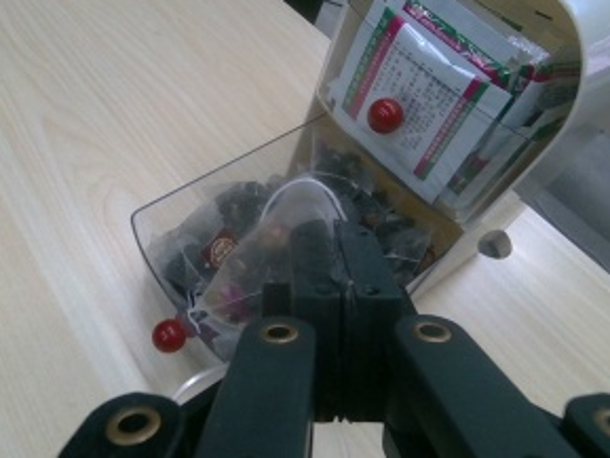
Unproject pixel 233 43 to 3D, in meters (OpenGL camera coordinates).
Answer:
(-0.077, 0.199, -0.487)

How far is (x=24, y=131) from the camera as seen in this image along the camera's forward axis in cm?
33.2

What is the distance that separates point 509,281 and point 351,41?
24.4 centimetres

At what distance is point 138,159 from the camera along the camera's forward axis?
348 millimetres

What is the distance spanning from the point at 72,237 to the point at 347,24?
0.211m

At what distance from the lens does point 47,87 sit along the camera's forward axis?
36.8 centimetres

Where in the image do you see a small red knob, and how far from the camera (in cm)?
(169, 336), 22.9 cm

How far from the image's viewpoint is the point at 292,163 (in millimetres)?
302

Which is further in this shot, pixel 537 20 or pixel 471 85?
pixel 537 20

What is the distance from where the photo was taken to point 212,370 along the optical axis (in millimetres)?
261

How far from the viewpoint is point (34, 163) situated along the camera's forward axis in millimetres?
316

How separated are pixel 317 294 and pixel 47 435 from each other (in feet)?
0.668

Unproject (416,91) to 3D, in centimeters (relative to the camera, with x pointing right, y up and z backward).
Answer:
(5.2, 6.5, -21.8)

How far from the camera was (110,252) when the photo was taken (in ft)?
0.950

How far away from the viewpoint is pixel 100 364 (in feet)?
0.804

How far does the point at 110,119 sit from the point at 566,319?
40.0cm

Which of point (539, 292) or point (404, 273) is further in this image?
point (539, 292)

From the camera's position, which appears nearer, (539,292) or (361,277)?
(361,277)
